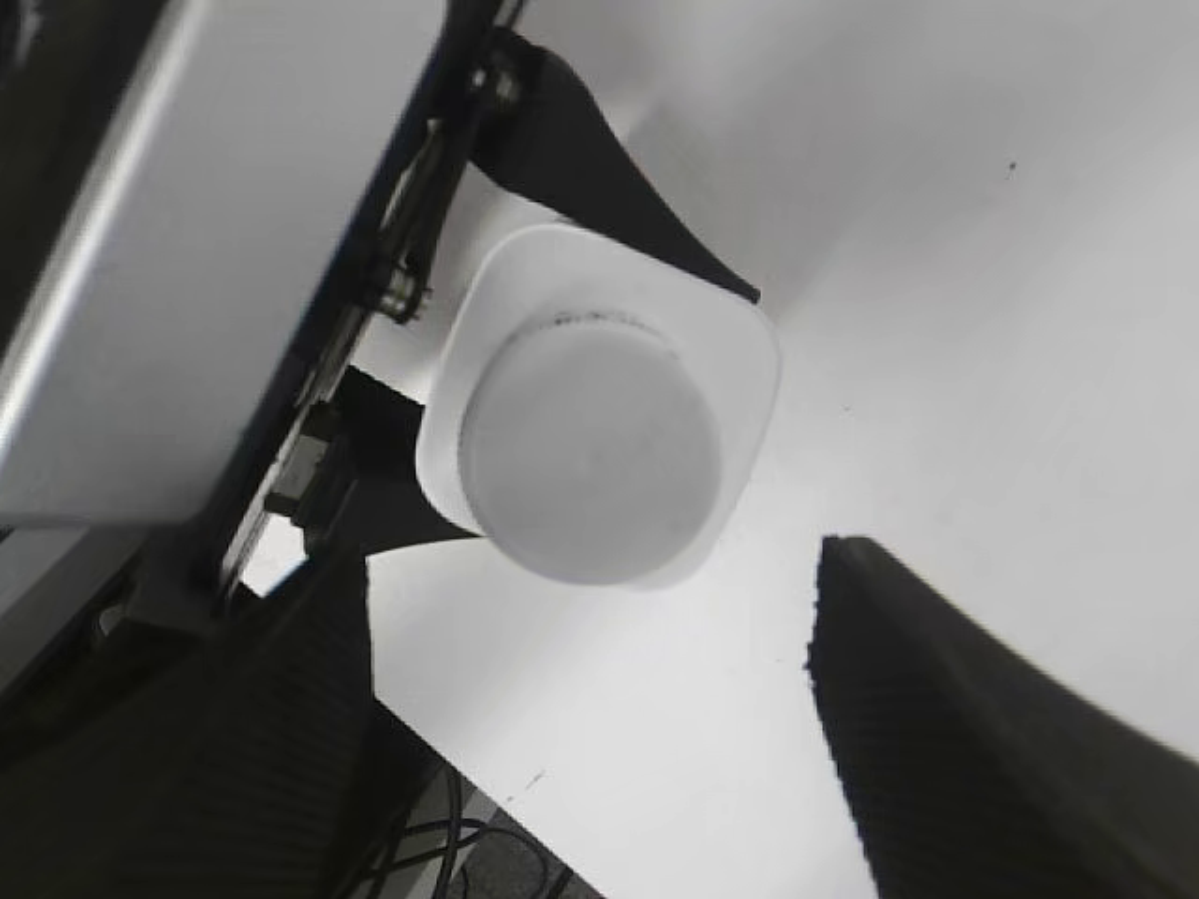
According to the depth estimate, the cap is 5.6 in from the camera.
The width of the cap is 2.4 in.
